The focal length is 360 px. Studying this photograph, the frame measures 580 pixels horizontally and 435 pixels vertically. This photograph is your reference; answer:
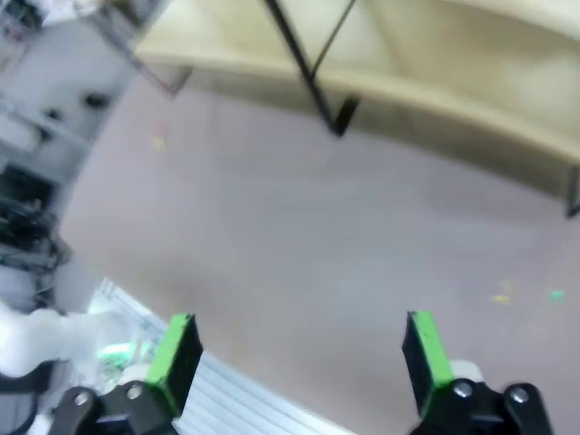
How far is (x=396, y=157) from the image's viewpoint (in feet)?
1.806

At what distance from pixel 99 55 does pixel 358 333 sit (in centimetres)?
303.2

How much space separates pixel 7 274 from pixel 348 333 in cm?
220.9

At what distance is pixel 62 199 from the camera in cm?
203.4

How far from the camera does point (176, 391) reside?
0.325 feet

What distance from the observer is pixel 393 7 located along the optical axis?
45.0cm

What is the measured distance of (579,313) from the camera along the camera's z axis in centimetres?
38.4

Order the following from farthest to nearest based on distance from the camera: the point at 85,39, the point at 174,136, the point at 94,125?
1. the point at 85,39
2. the point at 94,125
3. the point at 174,136

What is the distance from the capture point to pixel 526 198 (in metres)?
0.460

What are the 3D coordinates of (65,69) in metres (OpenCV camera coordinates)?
(-2.096, -1.384, 2.693)

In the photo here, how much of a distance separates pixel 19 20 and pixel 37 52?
23.53 inches

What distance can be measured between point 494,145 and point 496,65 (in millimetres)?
163

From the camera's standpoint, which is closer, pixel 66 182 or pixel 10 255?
pixel 10 255

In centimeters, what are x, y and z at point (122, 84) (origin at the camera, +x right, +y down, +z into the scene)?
(-118.4, -94.4, 224.1)

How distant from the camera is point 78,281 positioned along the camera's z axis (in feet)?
6.158

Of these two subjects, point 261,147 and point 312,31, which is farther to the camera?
point 261,147

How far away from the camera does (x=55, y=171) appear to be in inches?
86.39

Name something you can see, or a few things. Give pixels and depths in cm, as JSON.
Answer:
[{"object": "shelves", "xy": [455, 66], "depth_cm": 39.0}]
